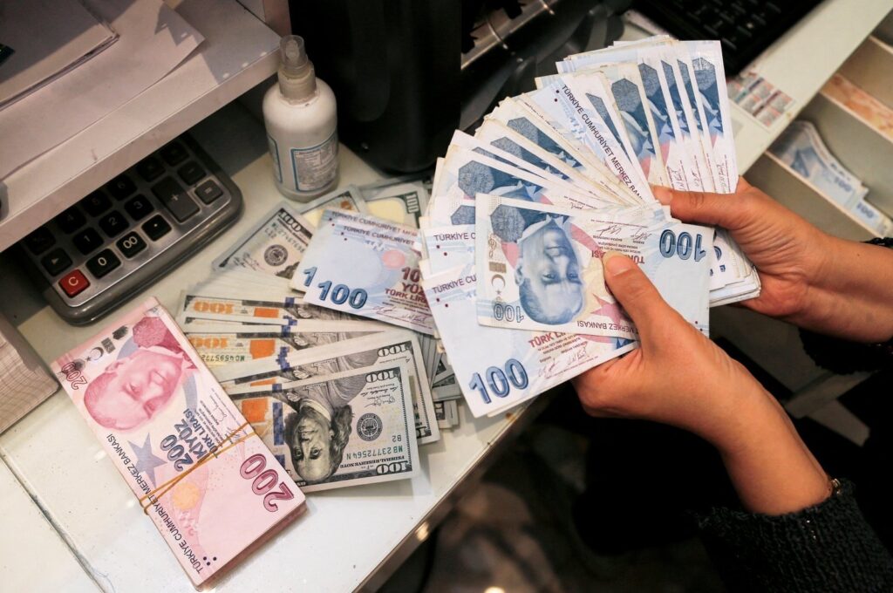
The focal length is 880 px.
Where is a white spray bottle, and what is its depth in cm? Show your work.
Location: (301, 126)
Edge pixels: (292, 35), (308, 199)
Size in pixels = sqrt((308 - 292)**2 + (199 - 35)**2) = 165 px
True size ~ 10.6 cm
Distance from the camera = focal length * true size / size in pixels = 880 * 10.6 / 165 = 56.5 cm
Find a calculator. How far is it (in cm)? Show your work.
Location: (132, 230)
Edge pixels: (42, 289), (222, 172)
Size in pixels = sqrt((222 - 42)**2 + (289 - 172)**2) = 215 px
True size ~ 14.2 cm
Distance from the camera = focal length * true size / size in pixels = 880 * 14.2 / 215 = 58.1 cm
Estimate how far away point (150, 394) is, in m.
0.531
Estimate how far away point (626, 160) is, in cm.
58.3
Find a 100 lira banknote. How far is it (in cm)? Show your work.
Location: (569, 265)
Edge pixels: (477, 263), (709, 269)
Size in pixels = sqrt((709 - 477)**2 + (269 - 263)**2) = 232 px
True size ~ 14.6 cm
Distance from the camera = focal length * true size / size in pixels = 880 * 14.6 / 232 = 55.4 cm
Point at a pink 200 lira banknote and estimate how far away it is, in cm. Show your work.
Location: (178, 440)
Edge pixels: (103, 333), (250, 545)
Size in pixels = sqrt((250 - 103)**2 + (545 - 333)**2) = 258 px
True size ~ 15.4 cm
Distance from the camera = focal length * true size / size in pixels = 880 * 15.4 / 258 = 52.5 cm
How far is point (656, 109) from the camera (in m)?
0.608
